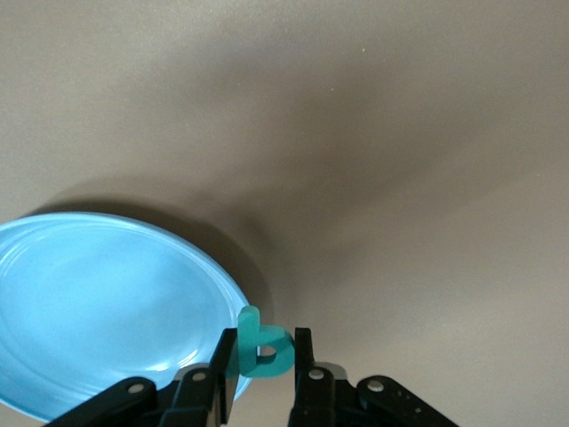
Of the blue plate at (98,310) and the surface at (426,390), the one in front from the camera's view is the blue plate at (98,310).
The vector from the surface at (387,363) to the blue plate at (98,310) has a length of 22.5 cm.
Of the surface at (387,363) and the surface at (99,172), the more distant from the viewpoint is the surface at (387,363).
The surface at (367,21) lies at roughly 16.8 cm from the camera.
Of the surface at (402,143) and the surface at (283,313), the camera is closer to the surface at (402,143).
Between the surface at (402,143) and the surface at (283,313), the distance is 14.3 cm.
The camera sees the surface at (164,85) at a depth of 17.7 cm.
